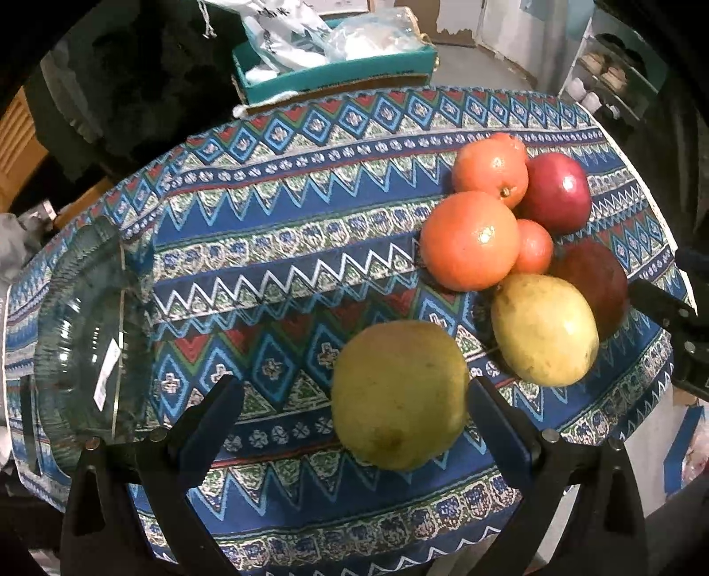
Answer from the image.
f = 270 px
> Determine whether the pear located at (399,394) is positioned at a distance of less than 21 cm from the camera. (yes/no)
Yes
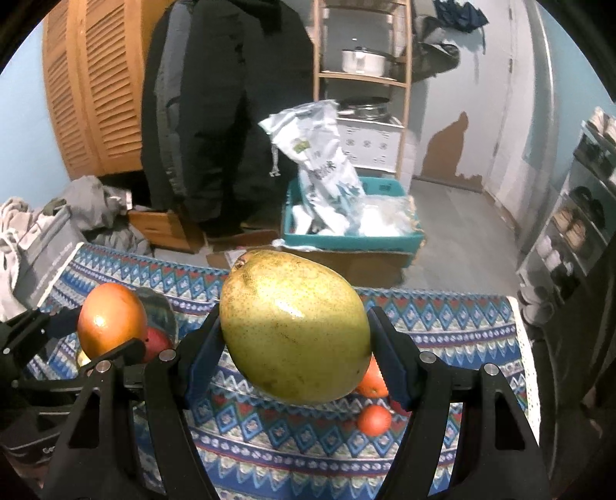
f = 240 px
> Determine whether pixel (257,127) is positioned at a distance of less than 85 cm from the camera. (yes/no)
Yes
